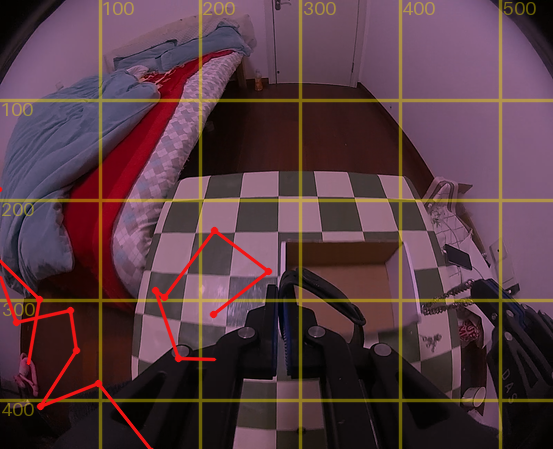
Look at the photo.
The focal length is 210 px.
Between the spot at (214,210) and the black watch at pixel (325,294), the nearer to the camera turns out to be the black watch at pixel (325,294).
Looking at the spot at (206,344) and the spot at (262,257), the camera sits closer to the spot at (206,344).
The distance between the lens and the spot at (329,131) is 1253 mm.
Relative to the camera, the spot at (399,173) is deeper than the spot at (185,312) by 765 mm.
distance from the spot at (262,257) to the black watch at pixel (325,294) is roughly 236 mm
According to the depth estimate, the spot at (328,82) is 1736 mm from the camera.
